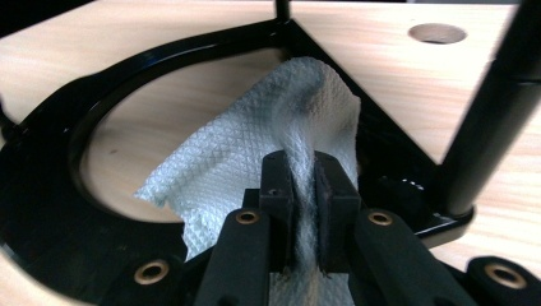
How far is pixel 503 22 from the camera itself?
265 millimetres

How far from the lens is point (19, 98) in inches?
10.47

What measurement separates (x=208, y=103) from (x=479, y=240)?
0.622 ft

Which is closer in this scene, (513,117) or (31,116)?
(513,117)

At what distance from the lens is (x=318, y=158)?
0.09 m

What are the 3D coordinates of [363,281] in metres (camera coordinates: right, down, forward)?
(0.021, 0.029, 0.062)

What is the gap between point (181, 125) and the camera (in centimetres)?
20.5

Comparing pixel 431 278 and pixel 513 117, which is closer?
pixel 431 278

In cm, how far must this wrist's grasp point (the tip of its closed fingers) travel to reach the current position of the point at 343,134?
3.3

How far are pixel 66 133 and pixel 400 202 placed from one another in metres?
0.22

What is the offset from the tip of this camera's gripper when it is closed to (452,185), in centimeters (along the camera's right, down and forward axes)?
(6.6, 0.7, 0.1)

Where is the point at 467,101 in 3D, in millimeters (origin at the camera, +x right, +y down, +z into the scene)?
(136, -35, 189)

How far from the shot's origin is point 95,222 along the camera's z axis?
0.13 m

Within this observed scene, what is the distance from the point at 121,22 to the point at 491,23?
45.1 centimetres

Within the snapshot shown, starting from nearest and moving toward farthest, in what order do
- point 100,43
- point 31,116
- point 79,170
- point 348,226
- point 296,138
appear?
point 348,226, point 296,138, point 79,170, point 31,116, point 100,43

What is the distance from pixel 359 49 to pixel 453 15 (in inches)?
4.77

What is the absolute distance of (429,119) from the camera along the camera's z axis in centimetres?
18.0

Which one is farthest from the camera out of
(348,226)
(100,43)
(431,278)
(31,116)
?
(100,43)

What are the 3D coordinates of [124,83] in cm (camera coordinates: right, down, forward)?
(-13.0, -6.2, 24.5)

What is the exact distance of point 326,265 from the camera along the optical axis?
0.07 m

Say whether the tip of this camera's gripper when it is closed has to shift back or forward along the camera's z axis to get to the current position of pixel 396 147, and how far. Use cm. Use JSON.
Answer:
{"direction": "forward", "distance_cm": 4.2}

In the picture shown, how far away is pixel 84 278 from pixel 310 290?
0.275 feet

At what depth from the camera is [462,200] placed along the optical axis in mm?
115

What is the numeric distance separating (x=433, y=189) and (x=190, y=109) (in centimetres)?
17.5

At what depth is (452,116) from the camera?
0.18m

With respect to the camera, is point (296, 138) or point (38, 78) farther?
point (38, 78)

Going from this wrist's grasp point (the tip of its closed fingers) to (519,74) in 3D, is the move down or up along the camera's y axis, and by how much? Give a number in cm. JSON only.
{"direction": "up", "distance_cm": 2.9}
